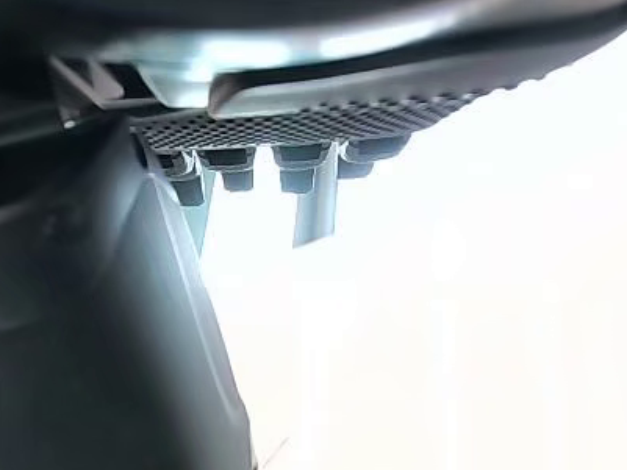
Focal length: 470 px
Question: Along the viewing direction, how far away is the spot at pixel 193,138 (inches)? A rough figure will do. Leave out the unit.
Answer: 4

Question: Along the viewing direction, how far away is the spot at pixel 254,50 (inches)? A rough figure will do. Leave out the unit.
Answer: 2

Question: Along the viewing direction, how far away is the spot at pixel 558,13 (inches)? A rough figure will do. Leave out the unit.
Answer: 2

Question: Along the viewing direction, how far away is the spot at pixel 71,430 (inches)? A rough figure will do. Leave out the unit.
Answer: 2

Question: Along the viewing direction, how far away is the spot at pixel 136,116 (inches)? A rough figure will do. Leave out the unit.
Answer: 3

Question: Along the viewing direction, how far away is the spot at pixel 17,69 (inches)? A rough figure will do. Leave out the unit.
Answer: 2

